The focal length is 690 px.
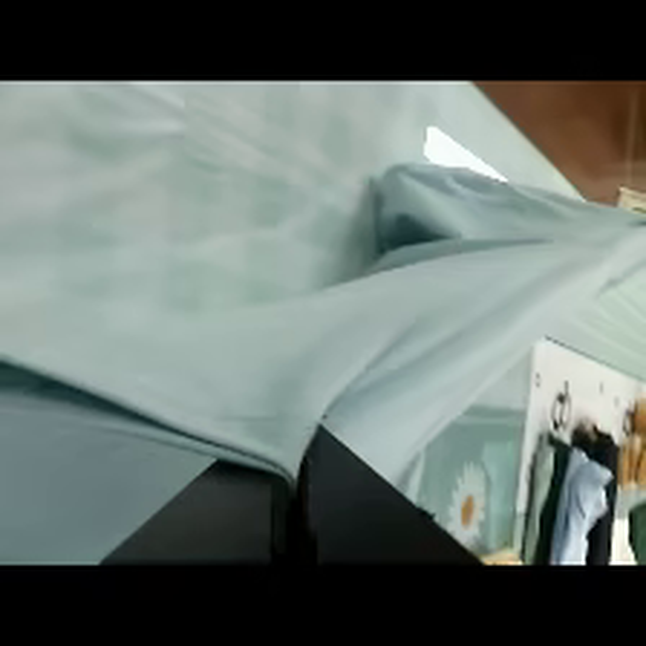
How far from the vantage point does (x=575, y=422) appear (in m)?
1.185

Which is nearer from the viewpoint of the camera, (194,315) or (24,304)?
(24,304)

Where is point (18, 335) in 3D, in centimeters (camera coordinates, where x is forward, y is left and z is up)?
(36.9, 15.1, -0.1)

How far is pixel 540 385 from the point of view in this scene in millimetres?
1038

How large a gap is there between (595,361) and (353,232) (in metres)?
0.814

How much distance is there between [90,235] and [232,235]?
11.9 centimetres

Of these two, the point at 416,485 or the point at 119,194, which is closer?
the point at 119,194

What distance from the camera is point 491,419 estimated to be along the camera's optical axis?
0.895 metres

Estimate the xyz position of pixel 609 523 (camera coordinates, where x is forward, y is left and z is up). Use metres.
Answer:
(1.234, -0.550, -0.338)

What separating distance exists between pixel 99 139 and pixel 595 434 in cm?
114.5

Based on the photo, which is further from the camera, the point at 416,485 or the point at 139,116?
the point at 416,485

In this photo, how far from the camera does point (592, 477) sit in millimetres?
1102

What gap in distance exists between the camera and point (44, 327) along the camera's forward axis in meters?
0.381

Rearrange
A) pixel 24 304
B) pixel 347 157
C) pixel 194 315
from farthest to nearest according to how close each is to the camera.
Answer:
1. pixel 347 157
2. pixel 194 315
3. pixel 24 304

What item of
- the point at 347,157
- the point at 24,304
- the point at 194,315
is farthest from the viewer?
the point at 347,157

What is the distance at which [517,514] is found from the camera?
984 mm

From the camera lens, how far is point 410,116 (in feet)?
2.259

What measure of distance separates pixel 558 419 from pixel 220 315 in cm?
79.7

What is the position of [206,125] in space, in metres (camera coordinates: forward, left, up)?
(0.472, 0.065, 0.142)

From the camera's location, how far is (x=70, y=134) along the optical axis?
1.282 ft

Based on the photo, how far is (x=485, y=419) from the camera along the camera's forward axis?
88.0 cm

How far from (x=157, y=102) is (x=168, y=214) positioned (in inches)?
2.78

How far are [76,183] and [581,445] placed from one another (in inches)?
41.79
